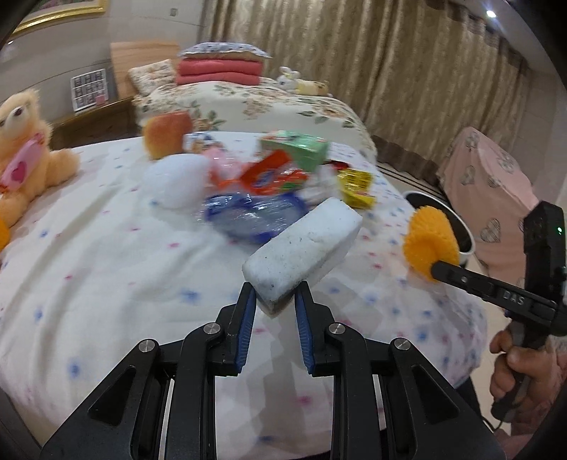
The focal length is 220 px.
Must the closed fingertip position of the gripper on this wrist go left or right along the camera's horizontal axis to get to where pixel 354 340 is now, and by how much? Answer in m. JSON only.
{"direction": "right", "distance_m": 0.029}

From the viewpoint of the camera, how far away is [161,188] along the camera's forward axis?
0.195 metres

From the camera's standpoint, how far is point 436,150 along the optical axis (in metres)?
1.650

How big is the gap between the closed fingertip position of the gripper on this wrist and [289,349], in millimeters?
49

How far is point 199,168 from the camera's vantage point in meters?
0.221

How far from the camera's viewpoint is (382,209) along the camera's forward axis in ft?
0.981

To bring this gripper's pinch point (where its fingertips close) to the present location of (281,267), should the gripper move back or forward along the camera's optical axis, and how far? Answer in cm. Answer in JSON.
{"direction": "back", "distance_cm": 2.3}

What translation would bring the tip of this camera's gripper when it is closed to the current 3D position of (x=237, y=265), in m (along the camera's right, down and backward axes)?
(-0.031, -0.006, -0.057)

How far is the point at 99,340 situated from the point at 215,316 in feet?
0.319

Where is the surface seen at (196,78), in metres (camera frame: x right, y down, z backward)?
(-0.482, -0.965, -1.058)

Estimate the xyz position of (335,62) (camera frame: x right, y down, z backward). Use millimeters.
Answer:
(573, -1563, -1491)

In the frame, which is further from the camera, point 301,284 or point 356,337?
point 301,284

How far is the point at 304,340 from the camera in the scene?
0.079 meters

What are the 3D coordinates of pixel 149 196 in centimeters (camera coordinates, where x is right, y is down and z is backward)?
(-15.4, -4.5, -23.9)

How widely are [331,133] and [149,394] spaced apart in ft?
3.436

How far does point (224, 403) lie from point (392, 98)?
7.450ft

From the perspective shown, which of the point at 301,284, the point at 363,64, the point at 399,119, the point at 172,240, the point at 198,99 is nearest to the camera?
the point at 301,284

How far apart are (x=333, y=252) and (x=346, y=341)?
0.059 m

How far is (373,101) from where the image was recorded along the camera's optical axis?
1594 millimetres

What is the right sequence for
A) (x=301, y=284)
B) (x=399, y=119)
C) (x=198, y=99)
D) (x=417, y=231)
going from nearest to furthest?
(x=301, y=284) < (x=417, y=231) < (x=198, y=99) < (x=399, y=119)

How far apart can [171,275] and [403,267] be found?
0.776 feet

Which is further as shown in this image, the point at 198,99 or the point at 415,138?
the point at 415,138

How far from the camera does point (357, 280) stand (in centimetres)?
19.2

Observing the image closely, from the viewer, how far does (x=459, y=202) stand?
138.5cm

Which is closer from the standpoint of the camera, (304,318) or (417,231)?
(304,318)

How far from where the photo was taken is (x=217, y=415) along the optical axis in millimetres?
96

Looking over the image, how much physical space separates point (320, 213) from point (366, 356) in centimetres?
8.8
